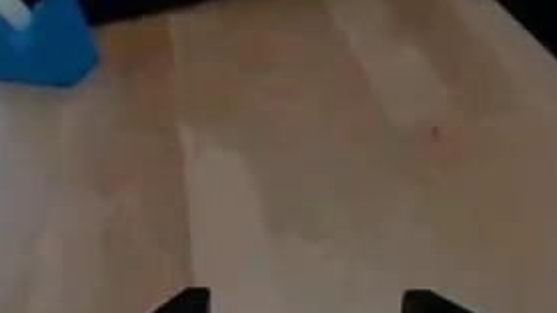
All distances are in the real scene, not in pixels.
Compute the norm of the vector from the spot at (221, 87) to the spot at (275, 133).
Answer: Taking depth into account, the spot at (221, 87) and the spot at (275, 133) are 7.5 cm apart.
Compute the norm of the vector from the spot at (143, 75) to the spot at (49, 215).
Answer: Taking depth into account, the spot at (143, 75) and the spot at (49, 215) are 15.6 cm apart.
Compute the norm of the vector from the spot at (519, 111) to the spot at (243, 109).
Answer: Taking depth into account, the spot at (519, 111) and the spot at (243, 109) are 17.2 cm apart.
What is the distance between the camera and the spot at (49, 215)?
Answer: The spot at (49, 215) sits 38.0 cm from the camera.
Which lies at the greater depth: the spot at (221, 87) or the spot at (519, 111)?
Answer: When the spot at (221, 87) and the spot at (519, 111) are compared by camera distance, the farther is the spot at (221, 87).
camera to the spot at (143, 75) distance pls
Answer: The spot at (143, 75) lies at roughly 49.8 cm from the camera.
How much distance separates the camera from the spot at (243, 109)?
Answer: From where the picture was taken, the spot at (243, 109) is about 43.9 cm away.
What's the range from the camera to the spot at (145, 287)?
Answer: From the viewpoint of this photo, the spot at (145, 287) is 32.3 cm away.
